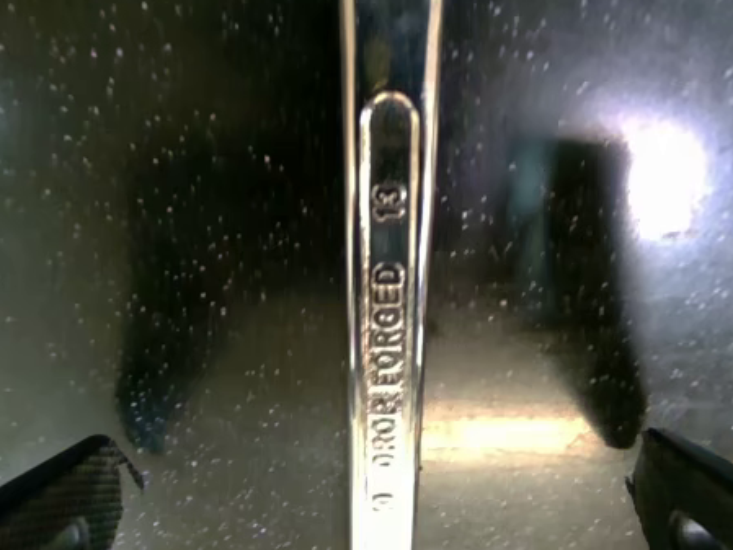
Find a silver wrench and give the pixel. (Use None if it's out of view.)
[384, 304]
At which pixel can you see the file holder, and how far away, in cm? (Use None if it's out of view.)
None
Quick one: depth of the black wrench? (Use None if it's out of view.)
None
